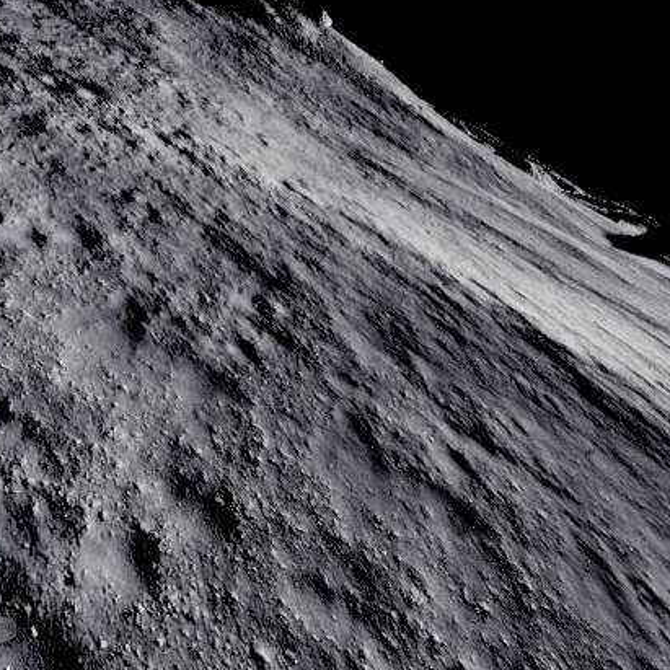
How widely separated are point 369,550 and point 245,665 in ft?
7.41

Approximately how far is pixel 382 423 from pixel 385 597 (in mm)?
3081

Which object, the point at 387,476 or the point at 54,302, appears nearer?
the point at 54,302

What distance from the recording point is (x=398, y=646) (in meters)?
6.23

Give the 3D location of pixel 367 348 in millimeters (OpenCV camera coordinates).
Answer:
(624, 213, 11195)

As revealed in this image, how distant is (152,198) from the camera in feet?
39.8

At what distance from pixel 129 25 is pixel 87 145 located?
31692 millimetres

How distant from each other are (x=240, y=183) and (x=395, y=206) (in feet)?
39.8

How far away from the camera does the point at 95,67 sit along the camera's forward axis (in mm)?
22554

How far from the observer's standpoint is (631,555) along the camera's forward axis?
9.92 metres

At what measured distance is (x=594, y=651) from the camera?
7756 mm

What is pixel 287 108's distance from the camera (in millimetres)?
39562

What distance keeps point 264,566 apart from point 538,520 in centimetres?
521

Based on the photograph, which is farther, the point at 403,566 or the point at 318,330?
the point at 318,330

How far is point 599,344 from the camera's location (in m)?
20.2

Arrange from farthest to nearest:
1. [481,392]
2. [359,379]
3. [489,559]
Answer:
[481,392], [359,379], [489,559]

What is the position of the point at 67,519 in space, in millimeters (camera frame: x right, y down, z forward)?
(-2702, 1836, 5164)

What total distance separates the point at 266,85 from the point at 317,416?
41853 mm

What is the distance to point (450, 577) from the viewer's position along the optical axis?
7399 mm

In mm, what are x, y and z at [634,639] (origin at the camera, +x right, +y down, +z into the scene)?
(4033, 4110, 8322)

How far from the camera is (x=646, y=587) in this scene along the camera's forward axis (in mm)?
9381

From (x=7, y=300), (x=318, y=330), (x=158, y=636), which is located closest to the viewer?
(x=158, y=636)

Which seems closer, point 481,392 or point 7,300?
point 7,300
